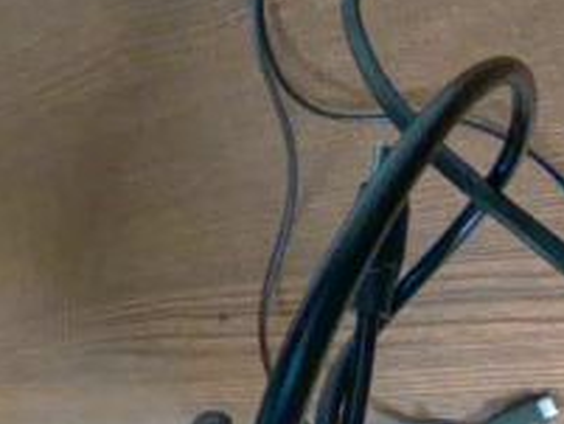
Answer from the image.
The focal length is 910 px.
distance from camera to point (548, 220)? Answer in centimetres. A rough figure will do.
40 cm

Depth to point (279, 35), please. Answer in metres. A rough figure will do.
0.47 m

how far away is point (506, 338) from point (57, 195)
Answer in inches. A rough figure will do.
12 in

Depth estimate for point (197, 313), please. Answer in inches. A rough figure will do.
20 in

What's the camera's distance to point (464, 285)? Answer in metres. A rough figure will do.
0.42 m

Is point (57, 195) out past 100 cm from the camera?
no

